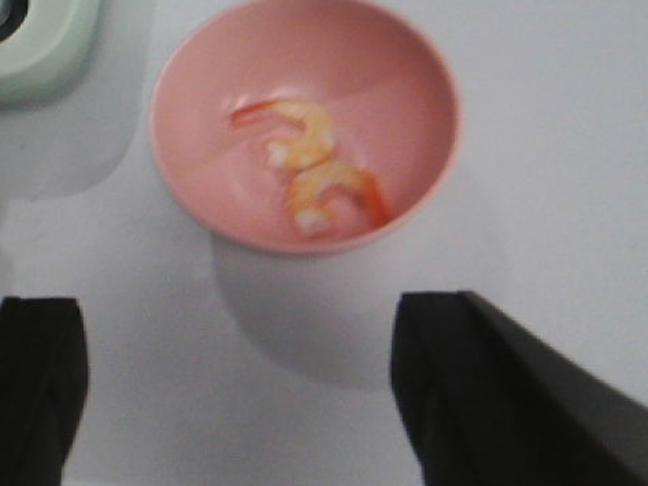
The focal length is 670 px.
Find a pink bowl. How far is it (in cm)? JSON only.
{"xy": [336, 51], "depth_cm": 33.2}
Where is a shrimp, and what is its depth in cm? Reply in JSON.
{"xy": [297, 154], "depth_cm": 33.3}
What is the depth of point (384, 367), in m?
0.297
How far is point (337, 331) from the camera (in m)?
0.306
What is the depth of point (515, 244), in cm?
31.0
